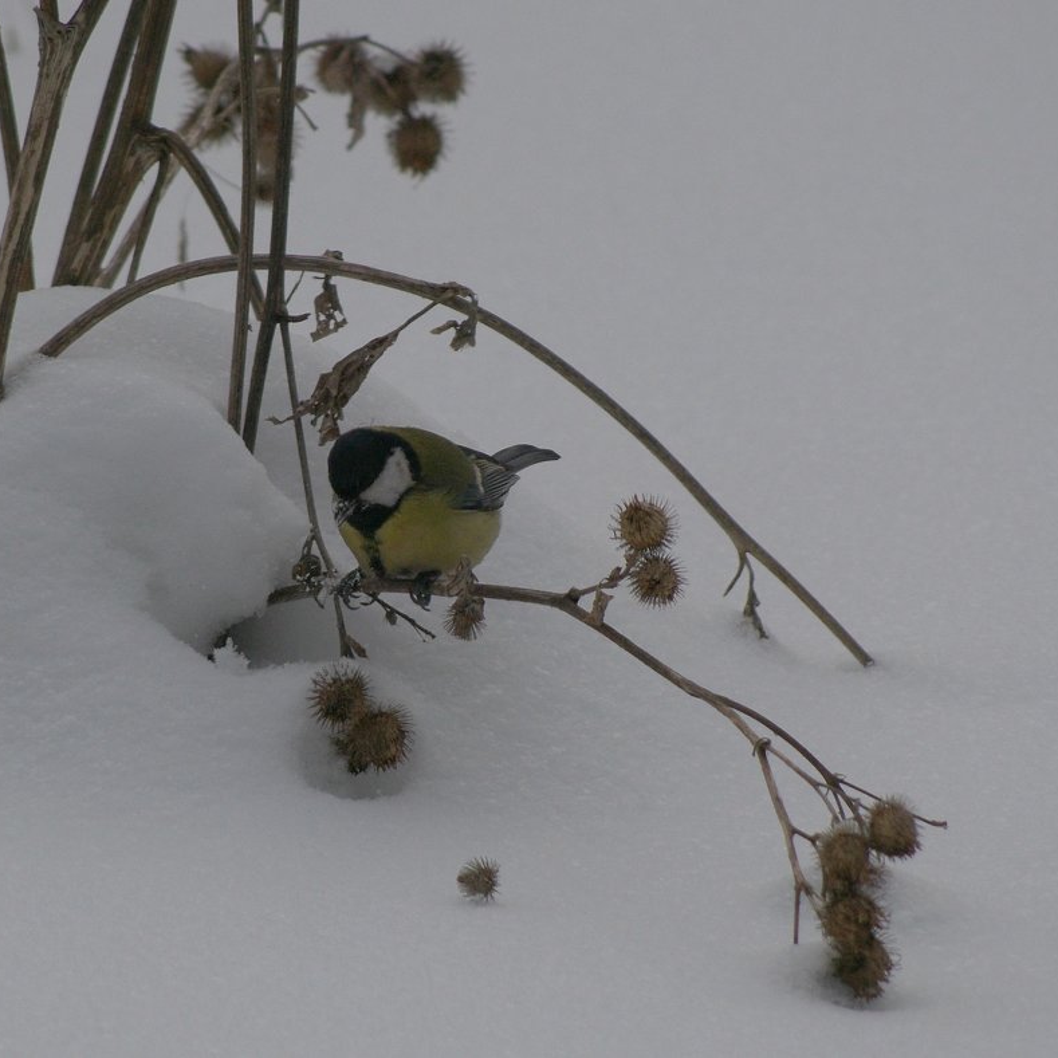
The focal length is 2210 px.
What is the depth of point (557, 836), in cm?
81.9
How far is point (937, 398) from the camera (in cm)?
118.7
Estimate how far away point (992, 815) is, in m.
0.83
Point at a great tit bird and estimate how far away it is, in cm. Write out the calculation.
Location: (420, 499)
Opposite edges: (333, 503), (561, 457)
Apparent size = sqrt((561 - 333)^2 + (503 - 457)^2) = 233 px
Real size ≈ 9.9 cm
Depth = focal length * real size / apparent size = 2210 * 9.9 / 233 = 93.9 cm
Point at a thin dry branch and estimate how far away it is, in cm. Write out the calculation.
Location: (514, 338)
Opposite edges: (153, 274), (868, 653)
Apparent size = sqrt((868 - 153)^2 + (653 - 274)^2) = 809 px
Real size ≈ 33.6 cm
Depth = focal length * real size / apparent size = 2210 * 33.6 / 809 = 91.8 cm
